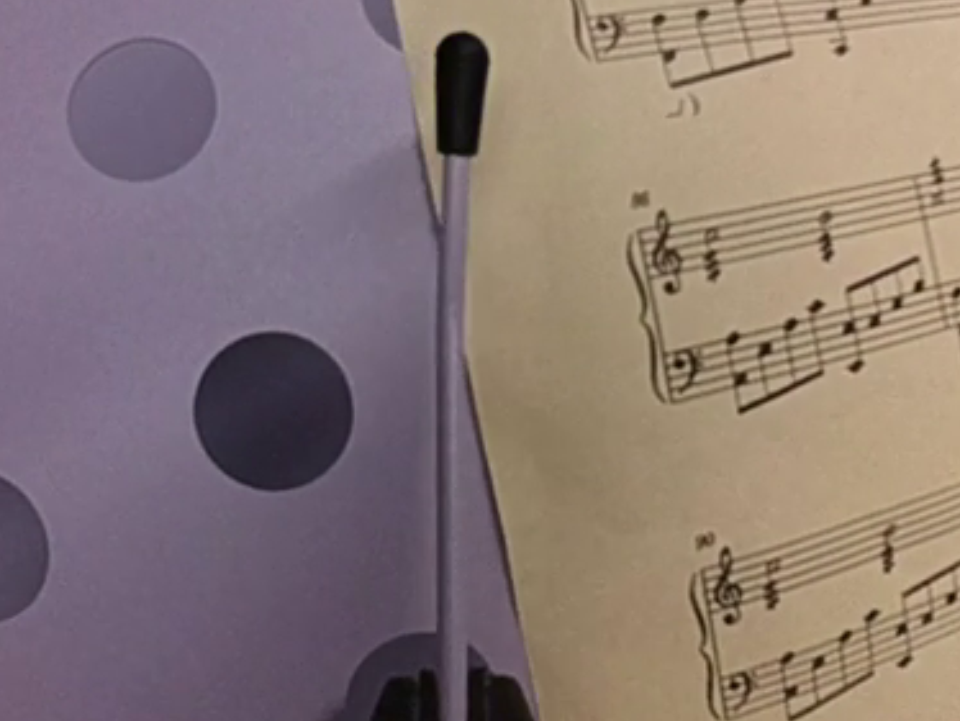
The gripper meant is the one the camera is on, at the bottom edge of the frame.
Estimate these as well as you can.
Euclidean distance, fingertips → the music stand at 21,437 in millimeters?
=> 61 mm
